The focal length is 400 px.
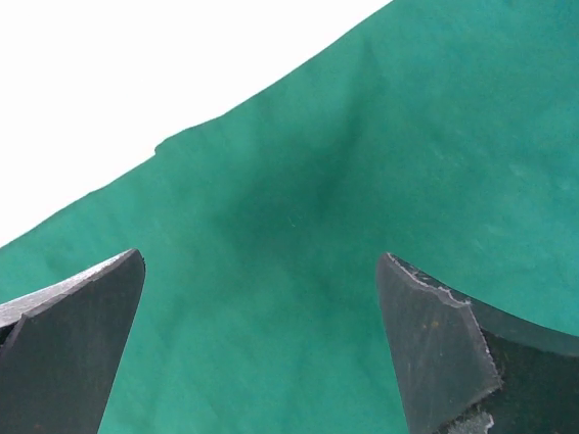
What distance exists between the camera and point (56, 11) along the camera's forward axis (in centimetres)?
25.6

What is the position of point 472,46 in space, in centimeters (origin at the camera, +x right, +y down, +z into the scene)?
(9.7, -9.1, 21.4)

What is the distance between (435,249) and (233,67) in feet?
0.534

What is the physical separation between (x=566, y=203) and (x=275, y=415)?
0.209 meters

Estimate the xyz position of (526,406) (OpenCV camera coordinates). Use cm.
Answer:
(3.7, 3.0, 6.3)

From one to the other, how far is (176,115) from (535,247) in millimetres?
229

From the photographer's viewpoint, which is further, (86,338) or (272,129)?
(272,129)

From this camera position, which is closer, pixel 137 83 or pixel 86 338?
pixel 86 338

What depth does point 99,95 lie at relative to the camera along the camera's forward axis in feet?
0.862

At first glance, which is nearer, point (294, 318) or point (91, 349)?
point (91, 349)

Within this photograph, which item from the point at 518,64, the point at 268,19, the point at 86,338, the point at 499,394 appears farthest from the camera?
the point at 268,19

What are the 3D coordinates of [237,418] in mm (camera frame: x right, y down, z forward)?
(-32, 126, 248)

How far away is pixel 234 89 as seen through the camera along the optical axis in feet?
0.804

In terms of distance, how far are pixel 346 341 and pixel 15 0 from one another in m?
0.311

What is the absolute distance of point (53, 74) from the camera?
0.871 feet

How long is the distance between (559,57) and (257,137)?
163mm

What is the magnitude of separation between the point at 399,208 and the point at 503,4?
11.7cm

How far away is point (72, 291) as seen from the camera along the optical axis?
9.8 centimetres

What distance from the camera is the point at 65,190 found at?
0.283 m

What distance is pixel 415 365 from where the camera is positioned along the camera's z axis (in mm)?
111

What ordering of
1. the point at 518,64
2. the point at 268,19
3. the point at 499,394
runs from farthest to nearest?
the point at 268,19 > the point at 518,64 > the point at 499,394

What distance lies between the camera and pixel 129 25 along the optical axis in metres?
0.249

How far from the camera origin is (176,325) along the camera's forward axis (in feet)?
0.790
